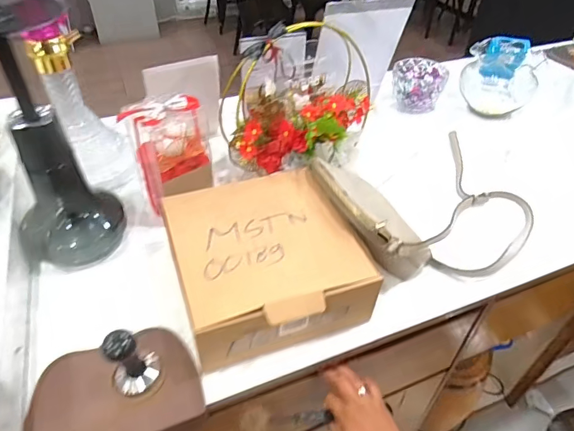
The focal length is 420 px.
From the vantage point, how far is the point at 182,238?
61.2 cm

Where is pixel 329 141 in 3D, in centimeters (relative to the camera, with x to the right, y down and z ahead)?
(8.0, -13.8, 78.8)

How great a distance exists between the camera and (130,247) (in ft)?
2.407

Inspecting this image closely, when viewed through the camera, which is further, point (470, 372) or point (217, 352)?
point (470, 372)

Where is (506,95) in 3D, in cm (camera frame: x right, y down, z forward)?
(61.8, -33.9, 118.8)

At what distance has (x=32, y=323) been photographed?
24.53 inches

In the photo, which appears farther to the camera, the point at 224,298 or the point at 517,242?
the point at 517,242

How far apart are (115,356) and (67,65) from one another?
23.05 inches

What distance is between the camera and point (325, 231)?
24.66 inches

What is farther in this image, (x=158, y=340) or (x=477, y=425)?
(x=477, y=425)

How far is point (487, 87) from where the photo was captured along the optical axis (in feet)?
4.077

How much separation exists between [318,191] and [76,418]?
460 millimetres

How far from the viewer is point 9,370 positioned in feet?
1.752

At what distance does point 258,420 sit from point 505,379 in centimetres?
106.6

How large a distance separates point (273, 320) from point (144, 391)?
199mm

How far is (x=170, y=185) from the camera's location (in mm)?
742

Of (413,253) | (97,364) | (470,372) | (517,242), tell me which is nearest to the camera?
(97,364)

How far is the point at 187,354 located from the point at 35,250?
0.351 m

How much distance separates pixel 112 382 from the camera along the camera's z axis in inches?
21.56

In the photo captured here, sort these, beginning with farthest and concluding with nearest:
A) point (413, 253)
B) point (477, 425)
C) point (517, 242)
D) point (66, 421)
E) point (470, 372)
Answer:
1. point (477, 425)
2. point (470, 372)
3. point (517, 242)
4. point (413, 253)
5. point (66, 421)

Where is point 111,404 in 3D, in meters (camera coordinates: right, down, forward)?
(-0.220, 0.238, 0.531)

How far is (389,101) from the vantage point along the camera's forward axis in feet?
3.894

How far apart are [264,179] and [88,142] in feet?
1.355
